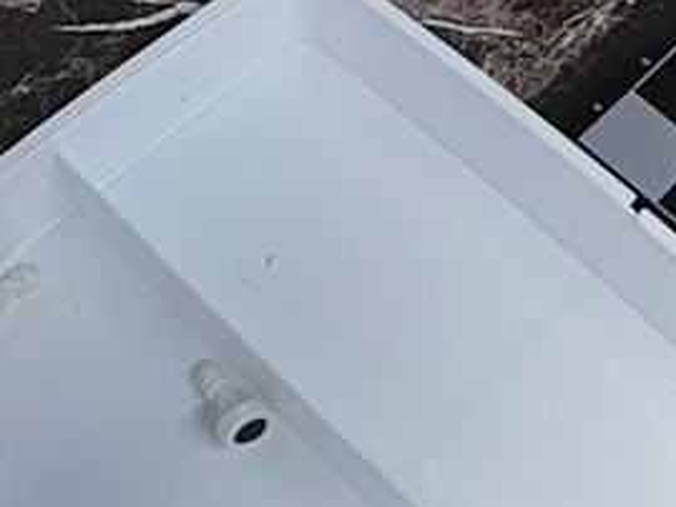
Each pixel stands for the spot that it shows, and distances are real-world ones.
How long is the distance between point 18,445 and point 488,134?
0.543 feet

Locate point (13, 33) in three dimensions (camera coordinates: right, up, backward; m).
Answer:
(-0.121, 0.084, -0.303)

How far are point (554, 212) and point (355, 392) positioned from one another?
82 millimetres

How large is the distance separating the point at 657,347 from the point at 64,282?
0.595 feet

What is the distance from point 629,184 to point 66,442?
0.615ft

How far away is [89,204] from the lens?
0.248 m

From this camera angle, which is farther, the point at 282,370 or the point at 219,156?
the point at 219,156

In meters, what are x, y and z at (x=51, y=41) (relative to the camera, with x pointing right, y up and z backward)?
(-0.105, 0.080, -0.302)

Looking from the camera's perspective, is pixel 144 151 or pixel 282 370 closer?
pixel 282 370

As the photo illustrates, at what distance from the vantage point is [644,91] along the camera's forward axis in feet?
0.925

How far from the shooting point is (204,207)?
0.875 ft

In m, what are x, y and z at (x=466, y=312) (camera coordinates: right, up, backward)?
(0.038, -0.017, -0.254)

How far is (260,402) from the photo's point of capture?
0.229 m

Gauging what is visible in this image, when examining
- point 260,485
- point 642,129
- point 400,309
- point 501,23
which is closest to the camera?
point 260,485

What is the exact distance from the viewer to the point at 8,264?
0.826 ft

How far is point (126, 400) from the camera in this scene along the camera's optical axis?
0.237 meters

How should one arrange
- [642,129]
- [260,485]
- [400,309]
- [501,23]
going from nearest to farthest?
1. [260,485]
2. [400,309]
3. [642,129]
4. [501,23]

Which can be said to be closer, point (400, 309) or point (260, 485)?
point (260, 485)

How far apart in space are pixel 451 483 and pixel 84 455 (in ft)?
0.335

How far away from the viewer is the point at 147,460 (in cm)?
22.9

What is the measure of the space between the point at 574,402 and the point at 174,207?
135 millimetres

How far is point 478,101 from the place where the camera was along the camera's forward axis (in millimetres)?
252

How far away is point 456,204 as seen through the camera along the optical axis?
271 mm
